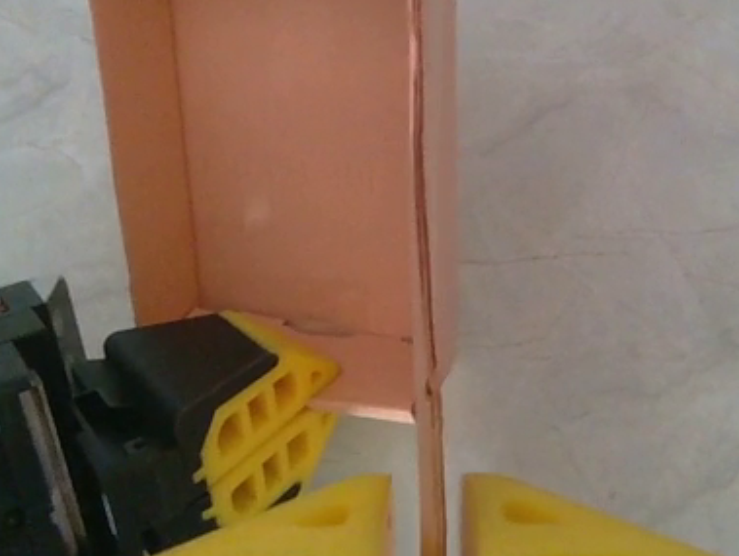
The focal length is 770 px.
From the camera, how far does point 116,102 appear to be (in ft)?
0.77

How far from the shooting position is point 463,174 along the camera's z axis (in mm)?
296

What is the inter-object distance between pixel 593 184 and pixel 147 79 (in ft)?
0.52

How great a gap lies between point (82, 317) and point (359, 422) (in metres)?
0.14

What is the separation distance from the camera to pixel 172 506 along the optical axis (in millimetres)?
198

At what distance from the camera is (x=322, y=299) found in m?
0.27

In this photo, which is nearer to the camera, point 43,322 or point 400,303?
point 43,322

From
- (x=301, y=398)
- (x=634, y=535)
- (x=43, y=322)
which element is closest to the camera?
(x=634, y=535)

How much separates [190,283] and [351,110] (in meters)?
0.09

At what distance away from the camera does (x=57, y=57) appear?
1.323ft

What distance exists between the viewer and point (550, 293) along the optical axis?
0.882ft

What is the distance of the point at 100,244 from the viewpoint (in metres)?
0.35

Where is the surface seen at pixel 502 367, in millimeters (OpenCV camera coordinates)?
(46, 31, 267)

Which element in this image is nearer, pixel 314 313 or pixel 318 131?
pixel 318 131

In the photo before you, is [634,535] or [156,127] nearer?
[634,535]

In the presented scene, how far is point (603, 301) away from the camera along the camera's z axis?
261mm

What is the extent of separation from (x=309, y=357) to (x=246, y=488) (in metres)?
0.04

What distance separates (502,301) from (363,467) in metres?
0.08

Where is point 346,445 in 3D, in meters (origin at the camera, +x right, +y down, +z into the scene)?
(-0.008, 0.060, 0.279)

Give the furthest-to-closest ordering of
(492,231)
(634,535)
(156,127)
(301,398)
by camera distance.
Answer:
(492,231) → (156,127) → (301,398) → (634,535)

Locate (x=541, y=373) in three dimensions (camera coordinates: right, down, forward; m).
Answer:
(0.059, 0.032, 0.262)

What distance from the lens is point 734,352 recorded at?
24.1cm

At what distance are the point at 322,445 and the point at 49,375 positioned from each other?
0.286 feet
